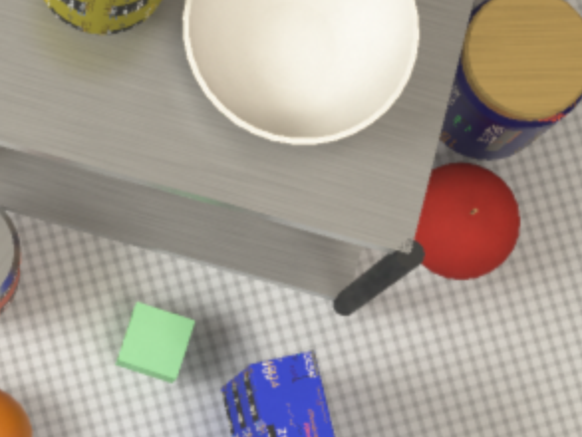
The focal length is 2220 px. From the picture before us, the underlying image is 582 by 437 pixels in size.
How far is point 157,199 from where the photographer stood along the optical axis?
4.754ft

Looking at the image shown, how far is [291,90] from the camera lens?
1.230 m

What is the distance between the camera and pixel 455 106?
141.0 centimetres

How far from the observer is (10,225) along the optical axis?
134.3cm

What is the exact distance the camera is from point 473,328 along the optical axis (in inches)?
58.23

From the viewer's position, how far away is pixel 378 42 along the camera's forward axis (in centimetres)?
122.8

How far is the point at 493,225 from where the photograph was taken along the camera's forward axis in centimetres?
142.1
